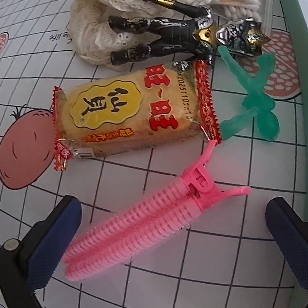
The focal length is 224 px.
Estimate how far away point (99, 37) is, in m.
0.14
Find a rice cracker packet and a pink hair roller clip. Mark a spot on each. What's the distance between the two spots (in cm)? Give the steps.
Rice cracker packet: at (131, 114), depth ~ 11.4 cm
Pink hair roller clip: at (144, 226), depth ~ 9.8 cm
Gap across the image ~ 5.4 cm
Depth gap = 11.4 - 9.8 = 1.6 cm
Total distance = sqrt(gap across the image**2 + depth gap**2) = sqrt(5.4**2 + 1.6**2) = 5.6 cm
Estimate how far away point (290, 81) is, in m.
0.14
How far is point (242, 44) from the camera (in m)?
0.13
